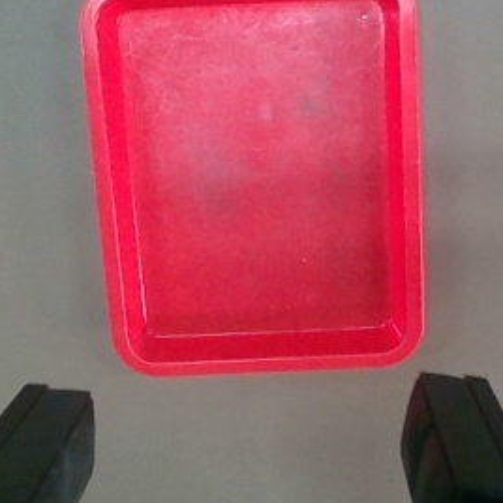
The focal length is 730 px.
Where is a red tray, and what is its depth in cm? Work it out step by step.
Pixel: (252, 96)
Edges: (95, 179), (420, 163)
Span in the image = √((420 − 95)² + (179 − 163)²) = 325 px
Actual span ≈ 26.3 cm
Distance = focal length × actual span / span in the image = 730 × 26.3 / 325 = 59.1 cm
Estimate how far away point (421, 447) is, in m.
0.186
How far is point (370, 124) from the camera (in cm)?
60.6
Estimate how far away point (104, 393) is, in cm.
65.6
